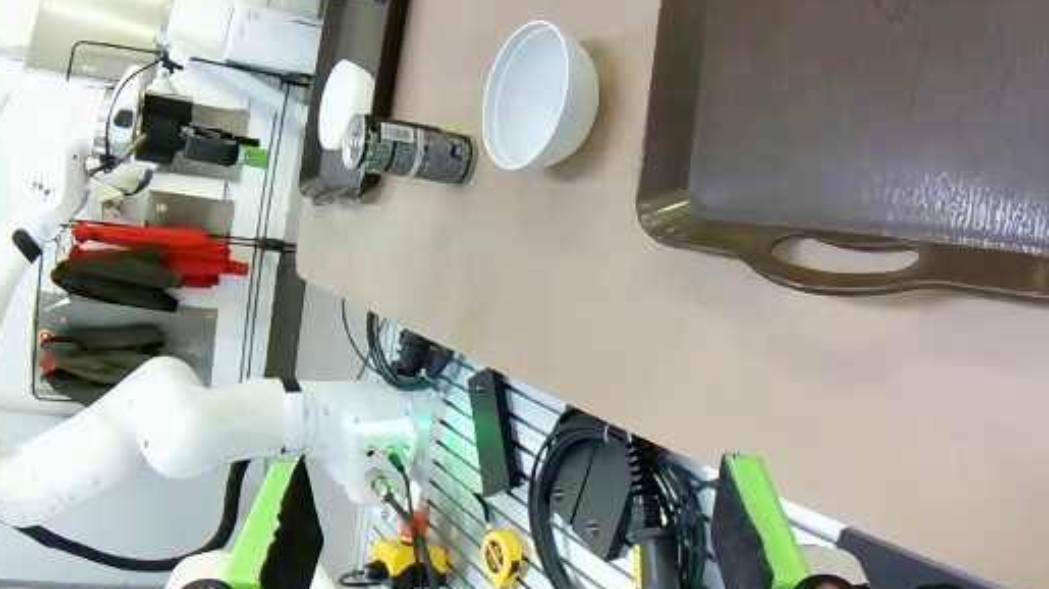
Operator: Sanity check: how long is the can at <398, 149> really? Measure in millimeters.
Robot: 118 mm
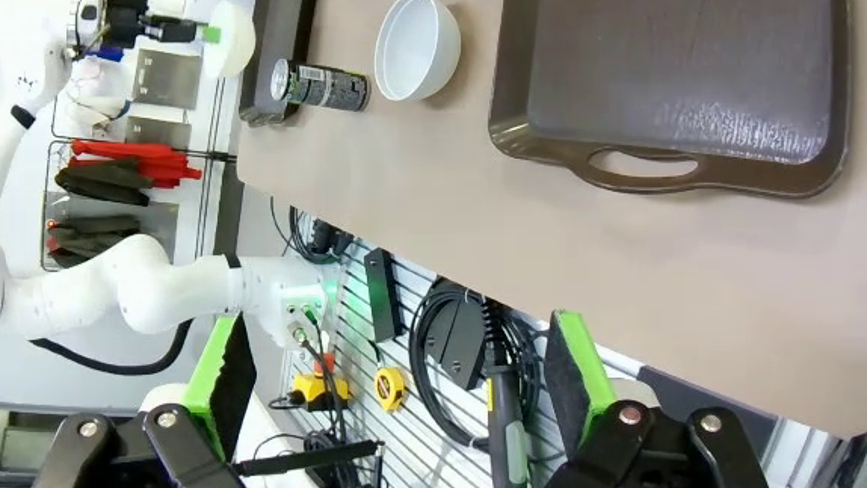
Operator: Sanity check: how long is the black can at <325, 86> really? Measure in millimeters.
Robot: 120 mm
